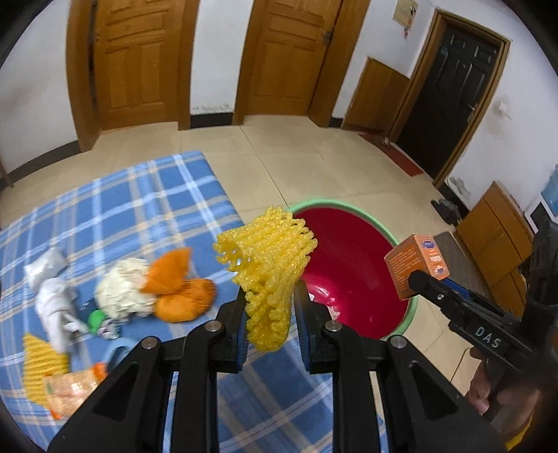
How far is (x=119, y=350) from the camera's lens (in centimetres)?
13.0

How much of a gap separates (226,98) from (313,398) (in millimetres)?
1776

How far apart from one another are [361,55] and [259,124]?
1.202 metres

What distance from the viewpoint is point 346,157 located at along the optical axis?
5.373 feet

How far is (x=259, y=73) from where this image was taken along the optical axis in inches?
58.93

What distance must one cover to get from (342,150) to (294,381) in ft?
6.080

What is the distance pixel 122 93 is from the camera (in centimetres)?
116.3

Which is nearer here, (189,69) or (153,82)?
(189,69)

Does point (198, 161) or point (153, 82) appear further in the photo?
point (153, 82)

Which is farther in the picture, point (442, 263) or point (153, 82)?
point (153, 82)

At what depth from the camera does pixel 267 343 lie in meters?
0.097

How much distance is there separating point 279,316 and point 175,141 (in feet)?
5.248

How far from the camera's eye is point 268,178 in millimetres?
1241

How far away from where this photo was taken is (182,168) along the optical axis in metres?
0.313

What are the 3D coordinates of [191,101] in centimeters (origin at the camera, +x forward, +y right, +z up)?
(131.1, -63.4, 97.2)

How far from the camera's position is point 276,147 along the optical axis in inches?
59.01

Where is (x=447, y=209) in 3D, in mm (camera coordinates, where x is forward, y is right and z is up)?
(1447, 1525, 191)
